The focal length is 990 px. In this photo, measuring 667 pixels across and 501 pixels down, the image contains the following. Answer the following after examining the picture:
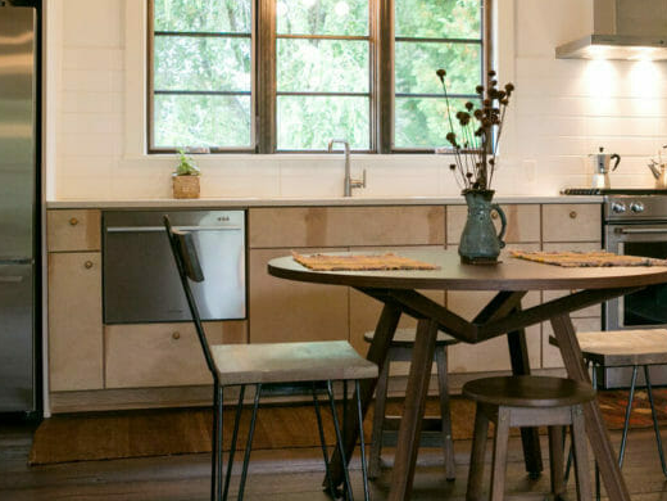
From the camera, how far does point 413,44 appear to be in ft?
17.4

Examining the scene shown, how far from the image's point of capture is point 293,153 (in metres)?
5.19

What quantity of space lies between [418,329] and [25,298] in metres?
2.32

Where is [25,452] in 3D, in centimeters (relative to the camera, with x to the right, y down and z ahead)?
(-114, 75, 392)

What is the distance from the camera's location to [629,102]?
5.36 m

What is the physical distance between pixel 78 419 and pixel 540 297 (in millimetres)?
2142

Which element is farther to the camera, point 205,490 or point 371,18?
point 371,18

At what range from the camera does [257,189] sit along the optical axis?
513cm

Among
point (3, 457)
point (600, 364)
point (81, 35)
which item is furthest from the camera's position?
point (81, 35)

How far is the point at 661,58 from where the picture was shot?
17.5 ft

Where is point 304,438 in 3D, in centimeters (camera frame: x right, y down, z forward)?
(-11, 74, 398)

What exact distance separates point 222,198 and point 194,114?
0.55 metres

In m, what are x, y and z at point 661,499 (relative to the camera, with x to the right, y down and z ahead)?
(1.01, 0.77, 3.01)

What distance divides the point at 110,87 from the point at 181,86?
343mm

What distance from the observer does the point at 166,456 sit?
12.4 feet

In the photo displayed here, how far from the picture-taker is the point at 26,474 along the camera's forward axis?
359 centimetres

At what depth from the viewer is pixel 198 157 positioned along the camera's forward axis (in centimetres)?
510

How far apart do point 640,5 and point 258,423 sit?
2.93 meters

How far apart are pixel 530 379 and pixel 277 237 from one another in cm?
208

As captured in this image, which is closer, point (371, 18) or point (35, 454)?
point (35, 454)

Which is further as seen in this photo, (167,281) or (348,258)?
(167,281)

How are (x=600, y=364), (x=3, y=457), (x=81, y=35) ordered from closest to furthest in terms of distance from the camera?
(x=600, y=364) < (x=3, y=457) < (x=81, y=35)

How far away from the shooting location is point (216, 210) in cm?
453
